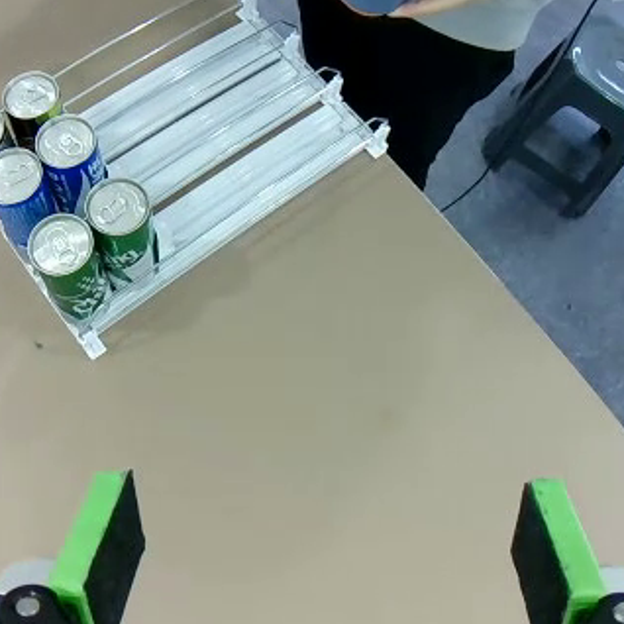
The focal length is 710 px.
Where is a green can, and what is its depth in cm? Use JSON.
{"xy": [116, 208], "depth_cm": 53.6}
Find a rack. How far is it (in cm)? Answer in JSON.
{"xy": [212, 116], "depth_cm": 73.0}
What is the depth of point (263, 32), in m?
0.77
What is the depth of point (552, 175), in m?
1.76
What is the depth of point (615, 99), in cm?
143.6
